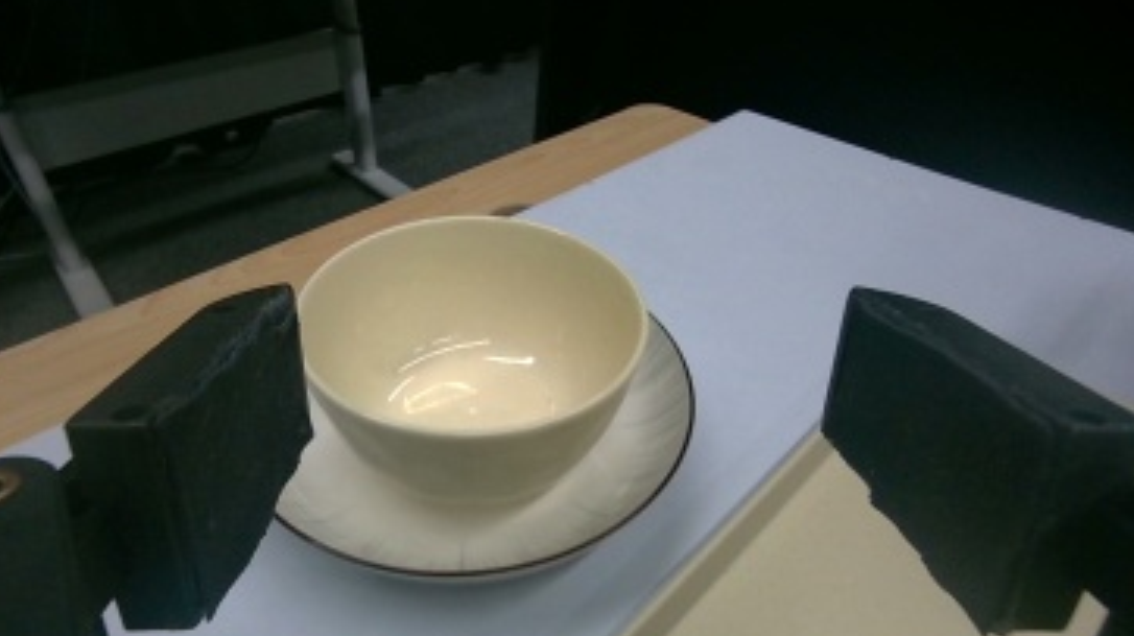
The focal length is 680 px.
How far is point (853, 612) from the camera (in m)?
0.229
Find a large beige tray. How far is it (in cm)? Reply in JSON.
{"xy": [803, 634], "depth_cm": 22.3}
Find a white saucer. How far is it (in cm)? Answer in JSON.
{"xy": [346, 505], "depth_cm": 25.0}
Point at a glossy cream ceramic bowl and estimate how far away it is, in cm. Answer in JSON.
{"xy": [477, 318], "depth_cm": 29.6}
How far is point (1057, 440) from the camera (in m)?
0.066
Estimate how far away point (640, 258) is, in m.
0.397
